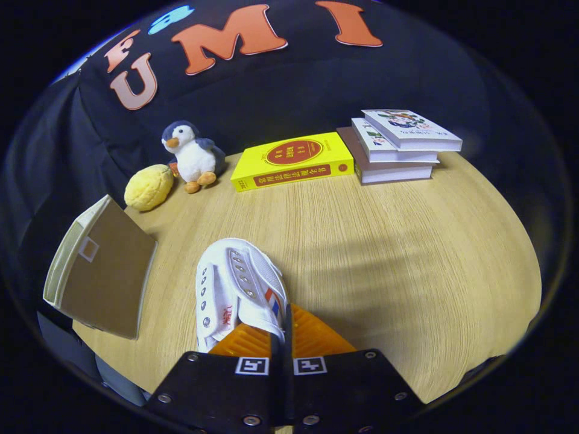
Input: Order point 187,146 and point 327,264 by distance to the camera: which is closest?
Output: Point 327,264
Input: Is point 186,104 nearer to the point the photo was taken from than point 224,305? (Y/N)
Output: N
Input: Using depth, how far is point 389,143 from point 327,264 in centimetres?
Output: 29.4cm
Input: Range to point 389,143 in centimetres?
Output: 33.2cm
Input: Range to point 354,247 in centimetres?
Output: 26.7cm
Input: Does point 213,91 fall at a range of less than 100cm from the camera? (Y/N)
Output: Y
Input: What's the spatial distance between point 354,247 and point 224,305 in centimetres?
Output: 20.3cm
